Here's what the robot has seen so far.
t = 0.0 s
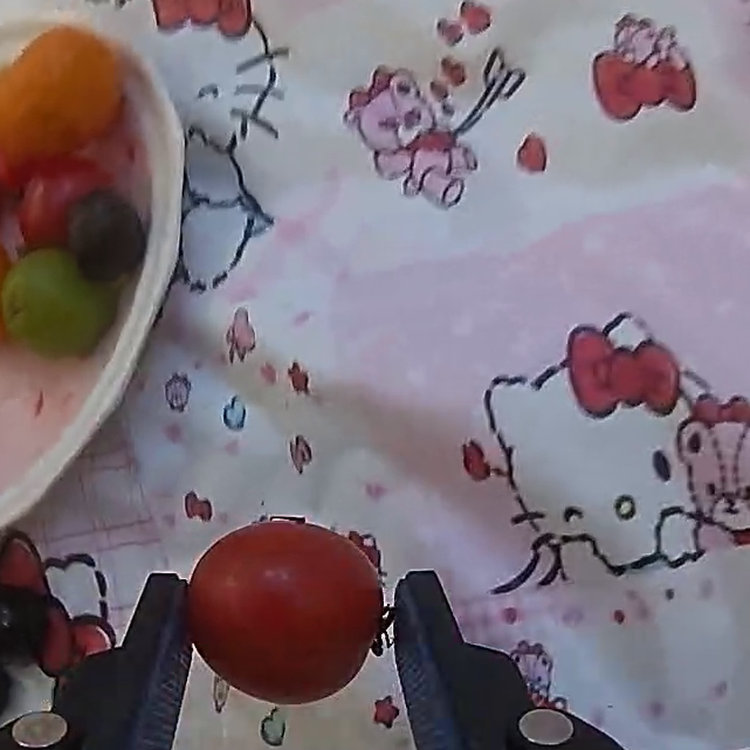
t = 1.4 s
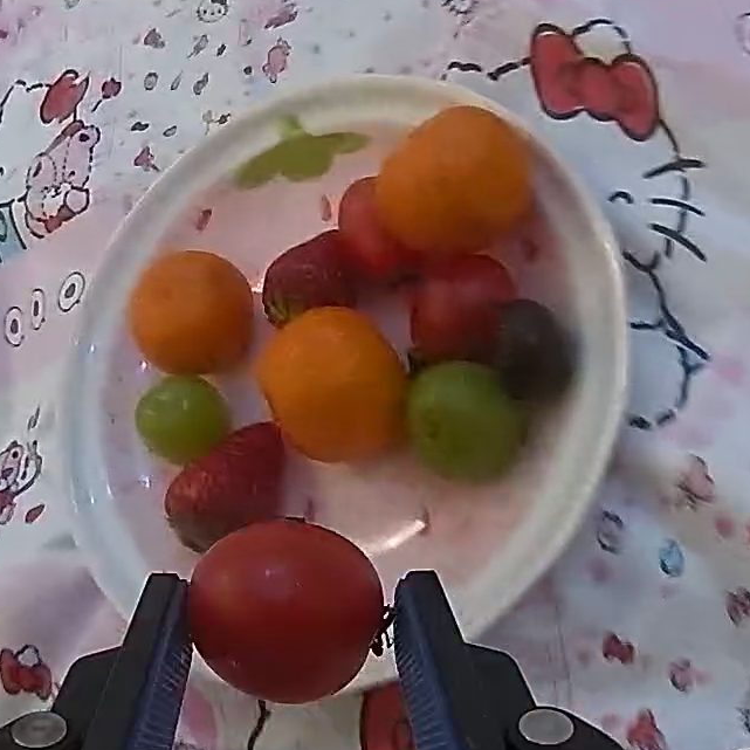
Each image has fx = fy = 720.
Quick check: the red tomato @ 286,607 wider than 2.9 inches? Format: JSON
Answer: {"answer": false}
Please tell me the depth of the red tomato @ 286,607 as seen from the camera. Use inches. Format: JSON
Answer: {"answer_in": 4.3}
